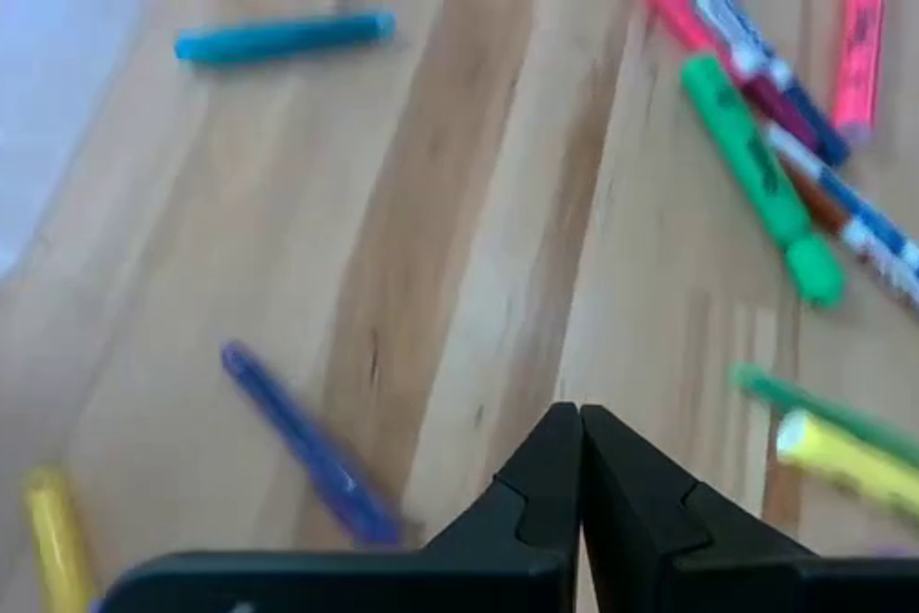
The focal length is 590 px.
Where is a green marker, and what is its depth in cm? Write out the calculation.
Pixel: (717, 99)
Edge pixels: (693, 56), (834, 304)
Size in the image = sqrt((834 - 693)^2 + (304 - 56)^2) = 285 px
True size ≈ 12.8 cm
Distance = focal length * true size / size in the image = 590 * 12.8 / 285 = 26.5 cm
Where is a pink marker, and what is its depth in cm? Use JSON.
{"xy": [854, 112], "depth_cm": 27.1}
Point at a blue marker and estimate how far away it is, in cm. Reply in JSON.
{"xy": [356, 504], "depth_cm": 19.3}
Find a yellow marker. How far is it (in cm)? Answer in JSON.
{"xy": [817, 447], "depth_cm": 21.6}
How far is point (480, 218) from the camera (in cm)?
24.0
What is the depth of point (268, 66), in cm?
24.5
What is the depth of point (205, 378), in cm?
20.4
